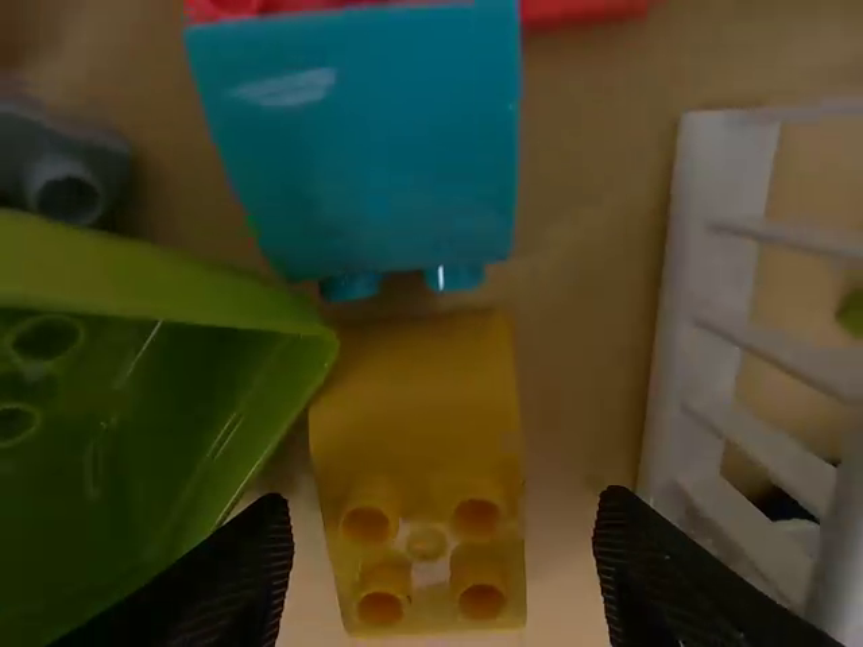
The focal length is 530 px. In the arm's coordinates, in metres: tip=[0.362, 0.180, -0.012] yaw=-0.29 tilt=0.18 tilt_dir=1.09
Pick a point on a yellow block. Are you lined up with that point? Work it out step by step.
Yellow block: pixel (422, 432)
Spot straight below the gripper: (445, 519)
Gap right in the picture ≈ -0.004 m
Gap up in the picture ≈ 0.024 m
Picture right, in the arm's axes = (cos(yaw), sin(yaw)) = (cos(-0.29), sin(-0.29)) = (0.958, -0.286)
Picture up, in the arm's axes = (-sin(yaw), cos(yaw)) = (0.286, 0.958)
Move = gap right · picture right + gap up · picture up = -0.004 · (0.958, -0.286) + 0.024 · (0.286, 0.958) = (0.003, 0.024) m
Goal = tip + move = (0.362, 0.180) + (0.003, 0.024) = (0.365, 0.204) m
Distance to move = √(0.003² + 0.024²) = 0.024 m
Lined up (within 0.02 m)? 0.024 ≥ 0.02, so no
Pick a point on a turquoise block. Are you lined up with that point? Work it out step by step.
Turquoise block: pixel (379, 147)
Spot straight below the gripper: (445, 519)
Gap right in the picture ≈ -0.008 m
Gap up in the picture ≈ 0.063 m
Picture right, in the arm's axes = (cos(yaw), sin(yaw)) = (cos(-0.29), sin(-0.29)) = (0.958, -0.286)
Picture up, in the arm's axes = (-sin(yaw), cos(yaw)) = (0.286, 0.958)
Move = gap right · picture right + gap up · picture up = -0.008 · (0.958, -0.286) + 0.063 · (0.286, 0.958) = (0.010, 0.063) m
Goal = tip + move = (0.362, 0.180) + (0.010, 0.063) = (0.372, 0.243) m
Distance to move = √(0.010² + 0.063²) = 0.064 m
Lined up (within 0.02 m)? 0.064 ≥ 0.02, so no
